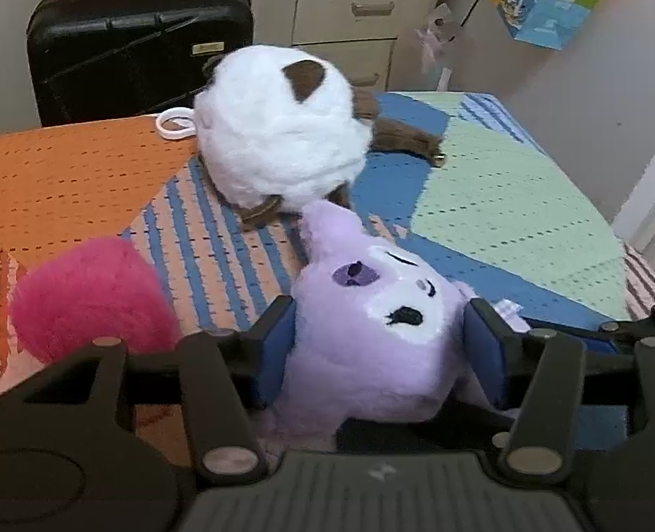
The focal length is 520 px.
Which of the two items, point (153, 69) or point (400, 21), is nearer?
point (153, 69)

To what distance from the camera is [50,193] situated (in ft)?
0.77

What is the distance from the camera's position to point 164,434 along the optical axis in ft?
0.57

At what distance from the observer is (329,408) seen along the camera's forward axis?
13.1 centimetres

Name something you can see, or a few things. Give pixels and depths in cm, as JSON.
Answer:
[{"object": "purple plush", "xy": [374, 317], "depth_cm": 14.2}]

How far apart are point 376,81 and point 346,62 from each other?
103 mm

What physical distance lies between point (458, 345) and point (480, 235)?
0.13m

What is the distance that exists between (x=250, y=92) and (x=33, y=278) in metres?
0.11

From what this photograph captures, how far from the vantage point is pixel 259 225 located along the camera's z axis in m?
0.24

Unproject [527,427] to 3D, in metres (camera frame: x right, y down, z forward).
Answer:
(0.029, 0.025, 0.070)

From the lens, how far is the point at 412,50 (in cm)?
106.2

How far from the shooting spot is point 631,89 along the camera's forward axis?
0.64 m

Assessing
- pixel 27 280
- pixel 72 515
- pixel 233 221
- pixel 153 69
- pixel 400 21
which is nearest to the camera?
pixel 72 515

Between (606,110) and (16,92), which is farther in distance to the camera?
(16,92)

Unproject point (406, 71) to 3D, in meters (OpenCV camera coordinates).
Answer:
(0.176, -0.438, 1.102)

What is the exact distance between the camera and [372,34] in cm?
106.9

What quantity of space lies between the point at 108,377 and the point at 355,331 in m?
0.07

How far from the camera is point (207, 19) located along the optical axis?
0.68m
